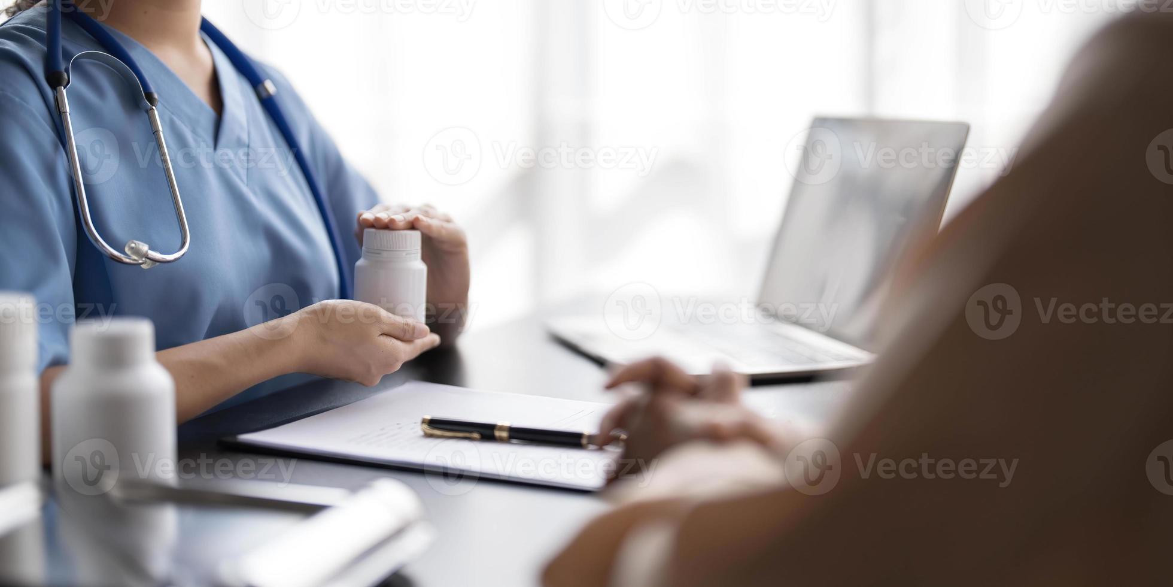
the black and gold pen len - 12 centimeters
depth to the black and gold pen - 87 centimeters
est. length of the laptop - 40 centimeters
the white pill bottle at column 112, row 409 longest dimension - 9 centimeters
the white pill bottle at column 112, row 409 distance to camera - 66 centimeters
